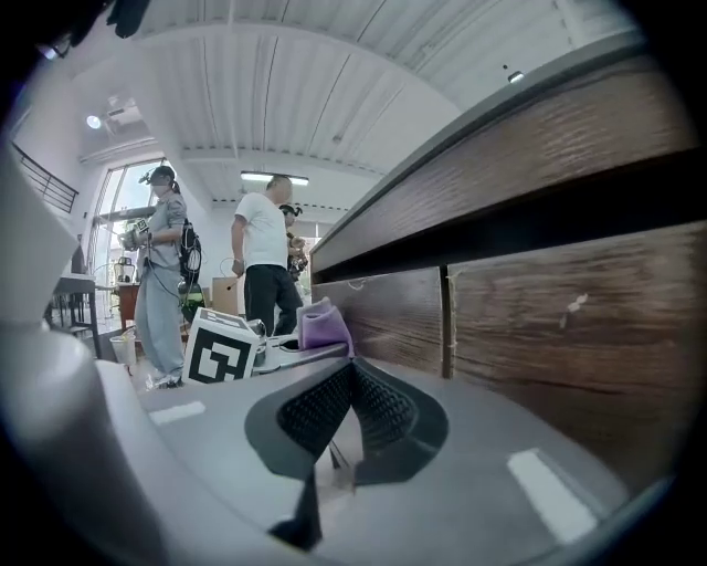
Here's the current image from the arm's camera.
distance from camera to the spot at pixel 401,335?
Depth: 14.9 centimeters.
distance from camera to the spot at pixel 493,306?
Depth: 7.9 centimeters.
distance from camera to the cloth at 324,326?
Depth: 21.2 centimeters.
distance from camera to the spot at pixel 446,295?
Depth: 10.8 centimeters.
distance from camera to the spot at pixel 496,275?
Depth: 7.7 centimeters.
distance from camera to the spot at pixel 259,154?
Depth: 212.6 centimeters.
